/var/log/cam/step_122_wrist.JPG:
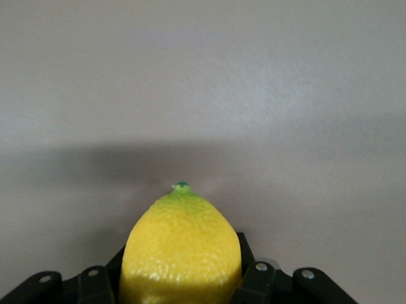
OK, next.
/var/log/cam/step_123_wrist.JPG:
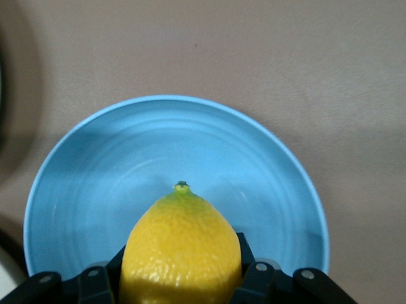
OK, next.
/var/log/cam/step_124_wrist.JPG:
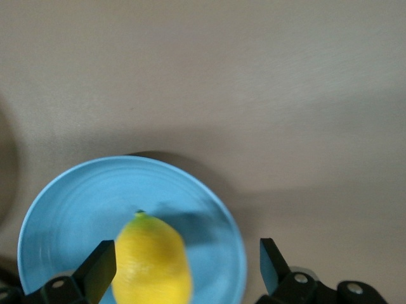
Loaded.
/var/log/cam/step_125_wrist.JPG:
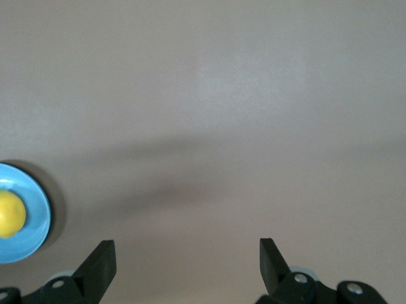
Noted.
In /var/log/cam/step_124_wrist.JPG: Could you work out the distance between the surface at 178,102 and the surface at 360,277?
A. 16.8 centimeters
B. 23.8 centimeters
B.

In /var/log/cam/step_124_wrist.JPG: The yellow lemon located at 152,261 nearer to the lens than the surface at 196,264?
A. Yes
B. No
A.

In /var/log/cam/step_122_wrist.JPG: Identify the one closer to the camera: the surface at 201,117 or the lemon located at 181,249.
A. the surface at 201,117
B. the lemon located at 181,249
B.

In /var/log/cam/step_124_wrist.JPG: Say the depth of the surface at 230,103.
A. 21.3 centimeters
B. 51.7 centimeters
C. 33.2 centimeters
A.

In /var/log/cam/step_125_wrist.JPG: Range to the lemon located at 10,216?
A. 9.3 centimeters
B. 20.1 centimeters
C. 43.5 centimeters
C.

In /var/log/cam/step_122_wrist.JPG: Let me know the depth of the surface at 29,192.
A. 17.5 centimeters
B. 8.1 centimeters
A.

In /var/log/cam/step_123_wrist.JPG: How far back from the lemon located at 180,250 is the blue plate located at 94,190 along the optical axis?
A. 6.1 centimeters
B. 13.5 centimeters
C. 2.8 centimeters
A.

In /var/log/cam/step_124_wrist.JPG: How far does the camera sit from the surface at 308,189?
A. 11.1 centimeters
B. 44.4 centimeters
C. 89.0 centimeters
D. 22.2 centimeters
D.

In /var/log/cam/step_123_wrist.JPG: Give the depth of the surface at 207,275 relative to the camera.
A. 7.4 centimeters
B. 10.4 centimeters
B.

